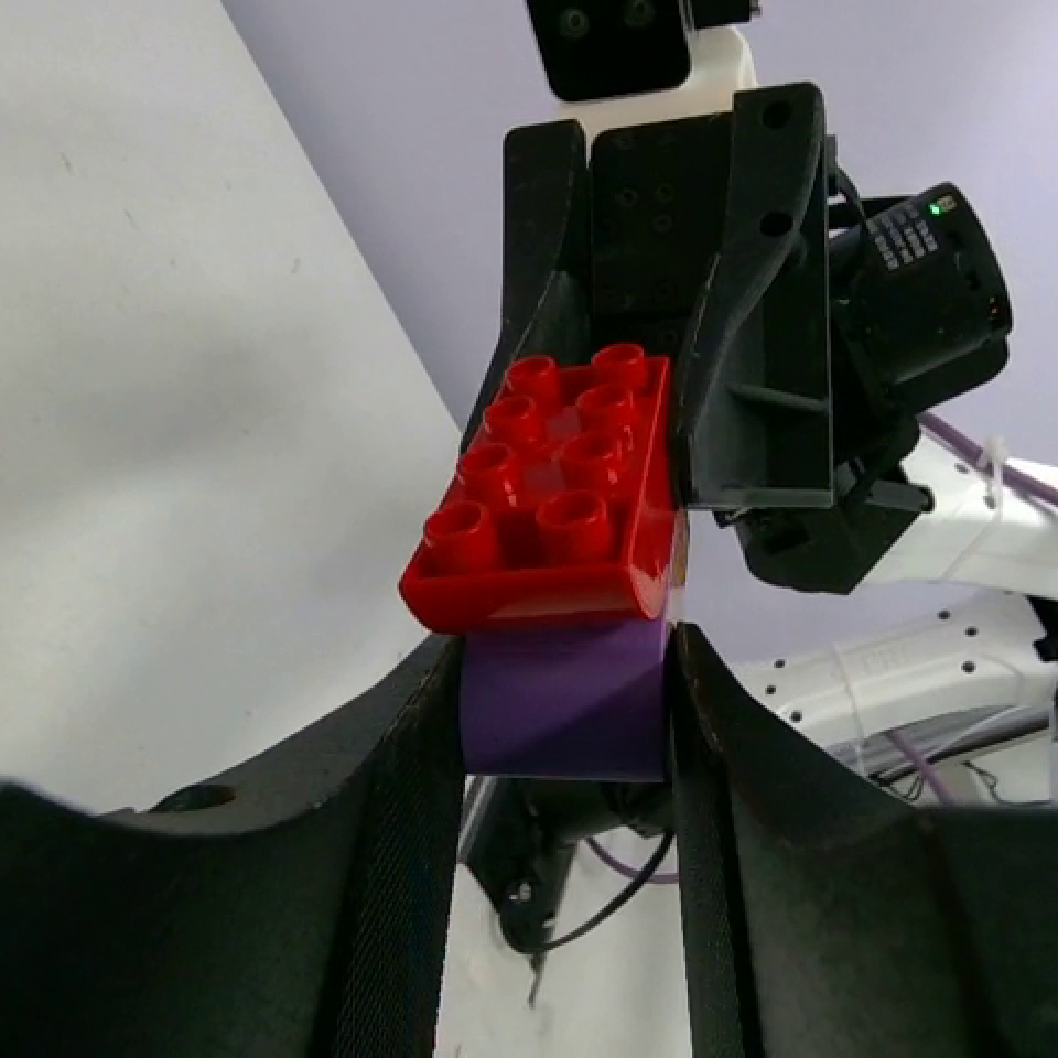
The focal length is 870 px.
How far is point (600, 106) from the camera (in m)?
0.24
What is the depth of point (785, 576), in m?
0.35
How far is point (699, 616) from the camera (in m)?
0.84
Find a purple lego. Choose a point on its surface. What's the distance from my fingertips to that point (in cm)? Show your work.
Where the fingertips would meet: at (571, 637), depth ≈ 14.9 cm
Purple lego: at (560, 704), depth ≈ 12.5 cm
Forward = object depth - fingertip depth = 12.5 - 14.9 = -2.4 cm
Right of the fingertips ≈ -0.1 cm
Down from the fingertips ≈ 0.7 cm
Total distance = sqrt(forward^2 + right^2 + down^2) = sqrt((-2.4)^2 + (-0.1)^2 + 0.7^2) = 2.5 cm
